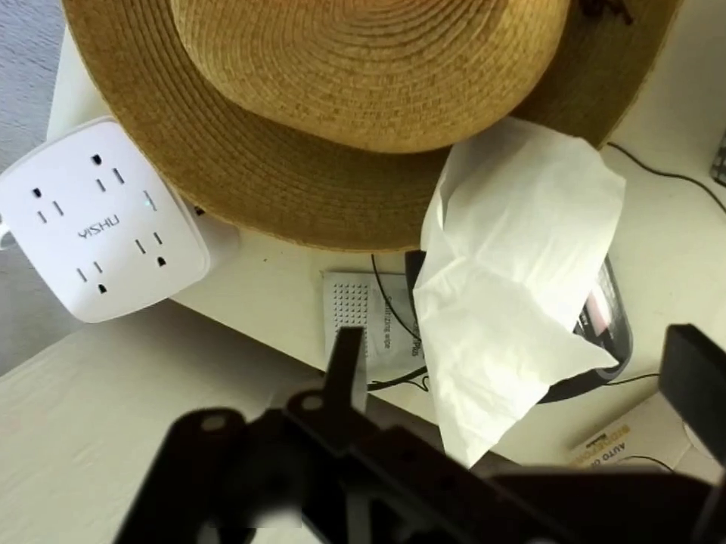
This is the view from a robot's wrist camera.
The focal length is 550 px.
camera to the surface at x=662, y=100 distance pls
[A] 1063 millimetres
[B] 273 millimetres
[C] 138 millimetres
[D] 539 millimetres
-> [B]
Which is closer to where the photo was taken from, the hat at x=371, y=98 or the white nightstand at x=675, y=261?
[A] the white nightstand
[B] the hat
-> [B]
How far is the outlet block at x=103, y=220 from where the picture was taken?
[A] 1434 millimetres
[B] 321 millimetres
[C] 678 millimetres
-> [B]
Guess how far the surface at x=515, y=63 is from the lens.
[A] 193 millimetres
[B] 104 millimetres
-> [A]
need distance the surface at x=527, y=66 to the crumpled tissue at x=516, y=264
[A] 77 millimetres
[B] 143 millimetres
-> [A]
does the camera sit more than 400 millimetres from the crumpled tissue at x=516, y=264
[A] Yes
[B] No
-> [B]
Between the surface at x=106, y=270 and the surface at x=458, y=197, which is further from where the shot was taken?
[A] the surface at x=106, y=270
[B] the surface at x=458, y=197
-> [A]
